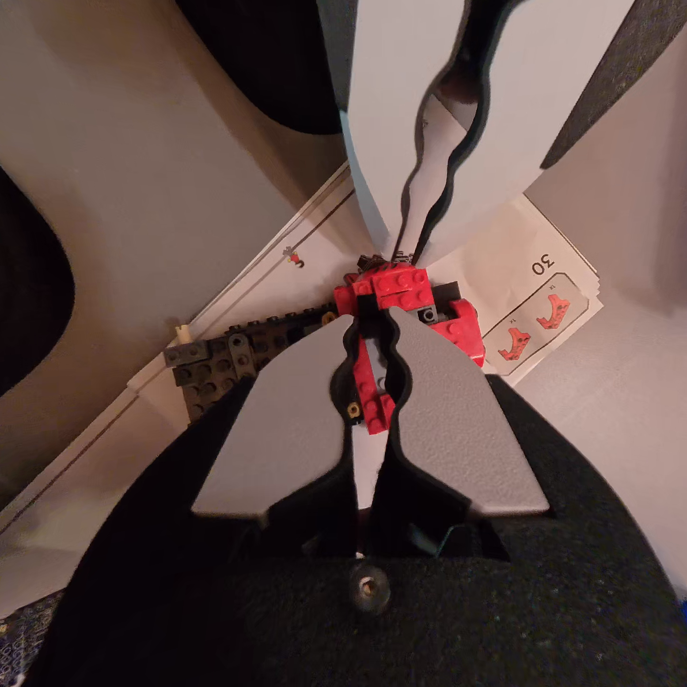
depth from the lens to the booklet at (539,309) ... 17 cm
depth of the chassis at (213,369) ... 16 cm
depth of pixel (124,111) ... 16 cm
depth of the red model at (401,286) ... 15 cm
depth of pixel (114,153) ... 17 cm
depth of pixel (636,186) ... 17 cm
